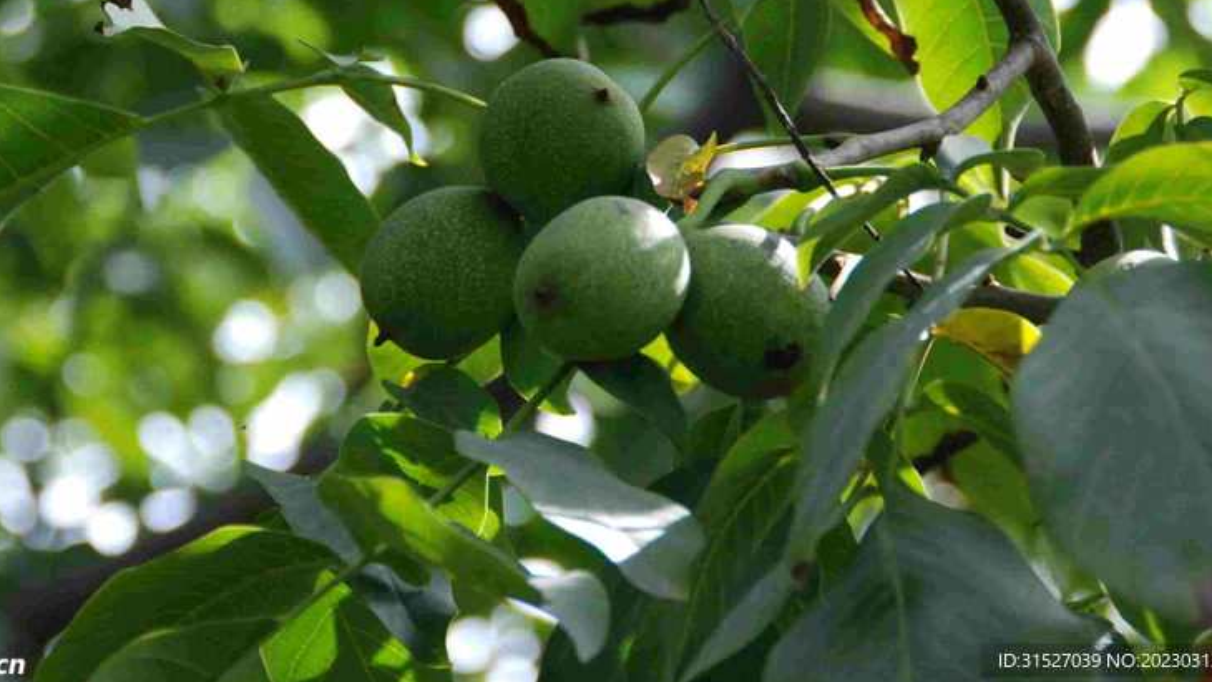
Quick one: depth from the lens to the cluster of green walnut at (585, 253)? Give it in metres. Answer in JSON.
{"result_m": 0.48}
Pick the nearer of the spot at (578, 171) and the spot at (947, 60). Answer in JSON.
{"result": "spot at (578, 171)"}
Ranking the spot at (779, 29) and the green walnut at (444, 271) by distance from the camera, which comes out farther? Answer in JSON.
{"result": "spot at (779, 29)"}
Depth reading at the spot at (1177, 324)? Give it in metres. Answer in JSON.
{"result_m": 0.41}
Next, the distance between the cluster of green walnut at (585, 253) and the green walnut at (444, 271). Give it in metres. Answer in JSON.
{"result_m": 0.06}
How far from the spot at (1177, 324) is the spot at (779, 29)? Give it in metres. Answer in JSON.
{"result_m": 0.23}
